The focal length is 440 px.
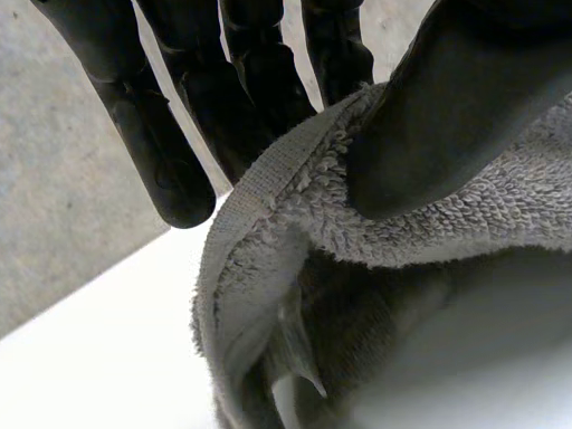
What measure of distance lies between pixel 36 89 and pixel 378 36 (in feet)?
1.869

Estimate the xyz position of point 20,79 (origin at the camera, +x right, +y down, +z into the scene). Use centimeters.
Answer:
(-31.5, -16.1, 54.2)

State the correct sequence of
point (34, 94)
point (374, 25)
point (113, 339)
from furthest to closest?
point (374, 25)
point (34, 94)
point (113, 339)

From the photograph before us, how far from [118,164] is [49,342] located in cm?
23.8

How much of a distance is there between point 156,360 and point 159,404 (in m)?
0.056

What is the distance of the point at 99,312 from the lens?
0.519m

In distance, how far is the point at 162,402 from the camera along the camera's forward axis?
0.347 metres

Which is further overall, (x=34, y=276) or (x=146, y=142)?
(x=34, y=276)

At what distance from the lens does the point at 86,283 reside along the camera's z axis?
1.976 feet

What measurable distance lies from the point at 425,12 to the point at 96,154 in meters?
0.677

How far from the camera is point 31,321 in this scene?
1.877ft

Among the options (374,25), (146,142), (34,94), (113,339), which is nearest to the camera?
(146,142)

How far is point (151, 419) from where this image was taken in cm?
33.7

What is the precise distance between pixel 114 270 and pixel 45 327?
104 mm

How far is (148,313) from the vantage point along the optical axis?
1.549 feet

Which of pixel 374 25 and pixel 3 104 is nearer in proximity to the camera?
pixel 3 104

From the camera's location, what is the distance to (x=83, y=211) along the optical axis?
1.944ft

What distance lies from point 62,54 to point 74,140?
10.5 cm

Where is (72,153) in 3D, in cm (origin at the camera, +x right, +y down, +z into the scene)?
(-27.3, -7.8, 57.8)

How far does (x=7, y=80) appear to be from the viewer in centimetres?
53.6

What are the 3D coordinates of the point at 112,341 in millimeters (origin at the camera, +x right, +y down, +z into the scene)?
(-176, 129, 454)

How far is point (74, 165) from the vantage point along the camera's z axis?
581 mm

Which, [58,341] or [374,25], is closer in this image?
[58,341]
